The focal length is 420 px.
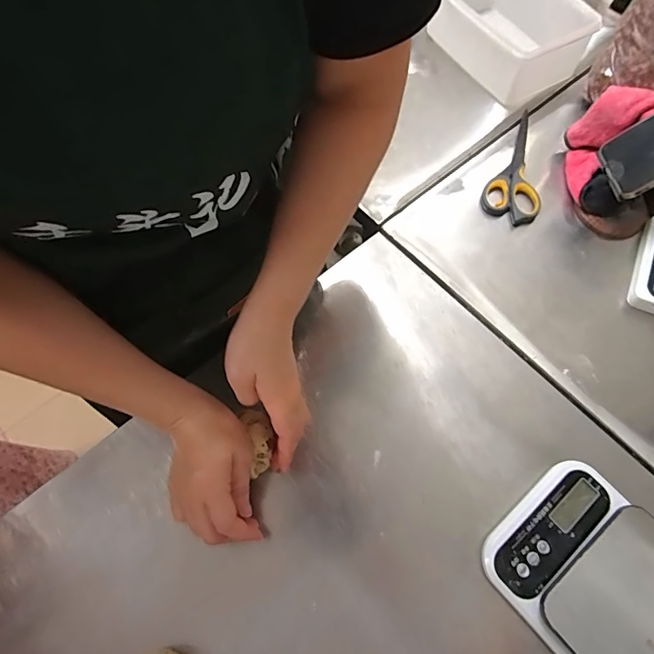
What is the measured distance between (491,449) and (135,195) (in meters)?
0.376

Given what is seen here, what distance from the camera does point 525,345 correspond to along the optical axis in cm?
46.0

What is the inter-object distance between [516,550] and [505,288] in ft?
0.948

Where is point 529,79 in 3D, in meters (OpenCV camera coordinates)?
(0.279, -0.334, 0.590)

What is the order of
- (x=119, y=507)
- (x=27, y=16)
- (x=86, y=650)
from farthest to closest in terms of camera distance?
(x=119, y=507), (x=86, y=650), (x=27, y=16)

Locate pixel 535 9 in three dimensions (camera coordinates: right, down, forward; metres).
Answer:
(0.315, -0.471, 0.658)

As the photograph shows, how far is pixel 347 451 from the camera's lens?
1.401 feet

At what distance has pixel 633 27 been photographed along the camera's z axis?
54.4 cm

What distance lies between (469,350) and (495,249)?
0.147 m

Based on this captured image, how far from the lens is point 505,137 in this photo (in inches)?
23.99

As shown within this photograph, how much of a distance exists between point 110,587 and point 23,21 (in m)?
0.416

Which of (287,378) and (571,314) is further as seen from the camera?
(571,314)

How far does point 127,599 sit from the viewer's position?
379 mm

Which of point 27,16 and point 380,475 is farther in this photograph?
point 380,475

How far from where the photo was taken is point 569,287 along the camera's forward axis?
49.9cm

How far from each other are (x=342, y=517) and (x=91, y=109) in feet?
1.191

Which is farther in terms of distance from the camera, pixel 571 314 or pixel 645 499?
pixel 571 314

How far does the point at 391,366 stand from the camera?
1.523ft

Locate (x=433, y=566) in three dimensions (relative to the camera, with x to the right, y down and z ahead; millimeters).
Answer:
(100, 225, 371)

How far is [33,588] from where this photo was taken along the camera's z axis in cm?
38.7

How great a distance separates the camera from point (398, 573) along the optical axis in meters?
0.371

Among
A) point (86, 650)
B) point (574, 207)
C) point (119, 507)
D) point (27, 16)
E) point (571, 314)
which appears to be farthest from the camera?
point (574, 207)

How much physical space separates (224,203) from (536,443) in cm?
37.0
